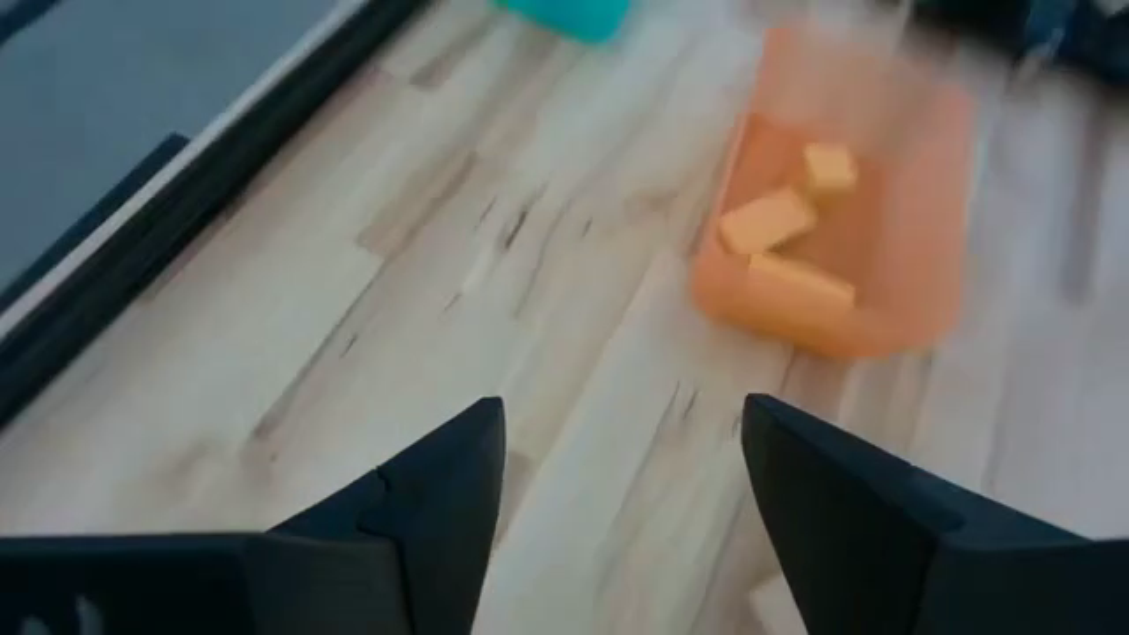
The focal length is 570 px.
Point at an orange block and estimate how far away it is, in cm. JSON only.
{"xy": [773, 219], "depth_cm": 34.5}
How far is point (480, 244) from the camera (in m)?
0.336
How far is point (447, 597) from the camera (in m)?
0.074
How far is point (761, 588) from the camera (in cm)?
28.1
